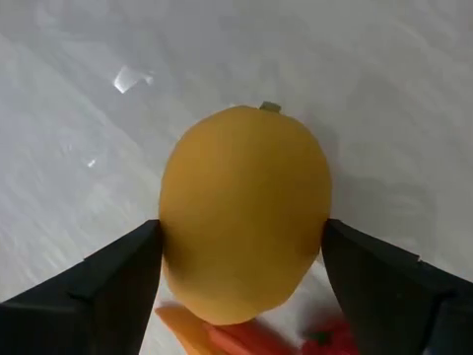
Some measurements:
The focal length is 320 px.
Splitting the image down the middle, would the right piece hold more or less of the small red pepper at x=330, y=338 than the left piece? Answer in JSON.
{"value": "more"}
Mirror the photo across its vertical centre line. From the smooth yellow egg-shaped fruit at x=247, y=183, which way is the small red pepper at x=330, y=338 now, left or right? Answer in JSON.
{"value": "left"}
